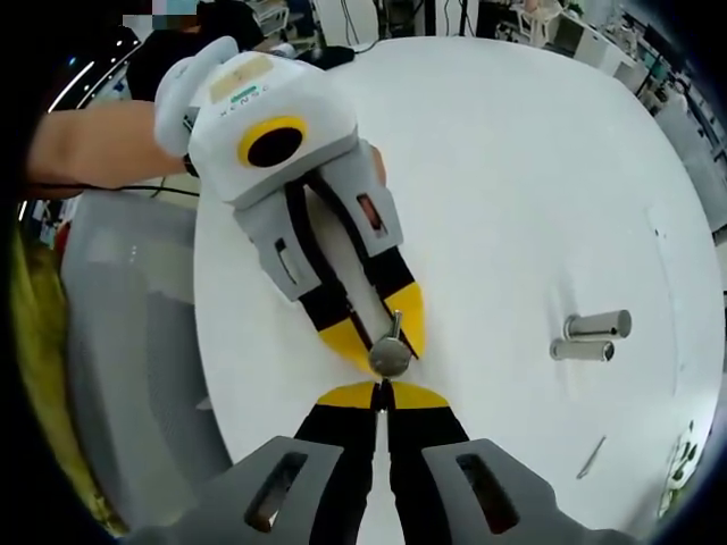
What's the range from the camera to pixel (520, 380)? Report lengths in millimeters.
149 mm.
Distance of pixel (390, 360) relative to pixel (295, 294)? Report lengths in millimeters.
61 mm.
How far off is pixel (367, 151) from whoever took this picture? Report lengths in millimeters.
116 mm.
